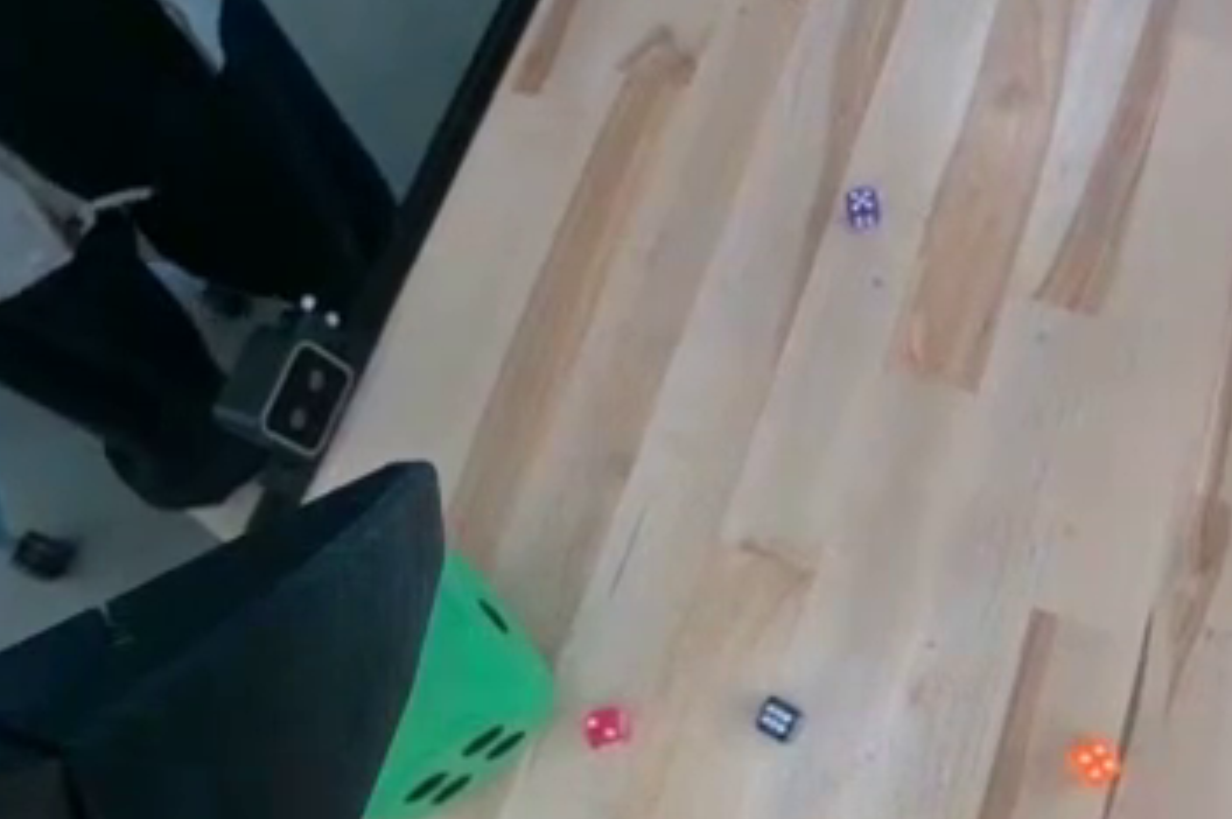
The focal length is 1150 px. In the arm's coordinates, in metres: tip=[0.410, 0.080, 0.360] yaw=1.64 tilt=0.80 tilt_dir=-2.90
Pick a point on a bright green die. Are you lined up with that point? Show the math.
Bright green die: pixel (477, 712)
Where the gripper would land if lowered straight down: (961, 763)
Offset right in the image ~ -0.172 m
Offset up in the image ~ 0.015 m
Image right, in the arm's axes = (cos(yaw), sin(yaw)) = (cos(1.64), sin(1.64)) = (-0.069, 0.998)
Image up, in the arm's axes = (-sin(yaw), cos(yaw)) = (-0.998, -0.069)
Move = offset right * image right + offset up * image up = -0.172 * (-0.069, 0.998) + 0.015 * (-0.998, -0.069) = (-0.003, -0.173) m
Target = tip + move = (0.410, 0.080) + (-0.003, -0.173) = (0.407, -0.093) m
Distance to move = sqrt((-0.003)**2 + (-0.173)**2) = 0.173 m
Lined up (within 0.02 m)? 0.173 >= 0.02, so no
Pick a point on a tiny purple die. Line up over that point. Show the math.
Tiny purple die: pixel (859, 194)
Where the gripper would land if lowered straight down: (961, 763)
Offset right in the image ~ -0.031 m
Offset up in the image ~ 0.247 m
Image right, in the arm's axes = (cos(yaw), sin(yaw)) = (cos(1.64), sin(1.64)) = (-0.069, 0.998)
Image up, in the arm's axes = (-sin(yaw), cos(yaw)) = (-0.998, -0.069)
Move = offset right * image right + offset up * image up = -0.031 * (-0.069, 0.998) + 0.247 * (-0.998, -0.069) = (-0.244, -0.048) m
Target = tip + move = (0.410, 0.080) + (-0.244, -0.048) = (0.166, 0.032) m
Distance to move = sqrt((-0.244)**2 + (-0.048)**2) = 0.249 m
Already lined up (within 0.02 m)? 0.249 >= 0.02, so no
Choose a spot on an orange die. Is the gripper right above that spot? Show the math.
Orange die: pixel (1093, 757)
Where the gripper would land if lowered straight down: (961, 763)
Offset right in the image ~ 0.050 m
Offset up in the image ~ 0.002 m
Image right, in the arm's axes = (cos(yaw), sin(yaw)) = (cos(1.64), sin(1.64)) = (-0.069, 0.998)
Image up, in the arm's axes = (-sin(yaw), cos(yaw)) = (-0.998, -0.069)
Move = offset right * image right + offset up * image up = 0.050 * (-0.069, 0.998) + 0.002 * (-0.998, -0.069) = (-0.005, 0.050) m
Target = tip + move = (0.410, 0.080) + (-0.005, 0.050) = (0.405, 0.130) m
Distance to move = sqrt((-0.005)**2 + 0.050**2) = 0.050 m
Lined up (within 0.02 m)? 0.050 >= 0.02, so no
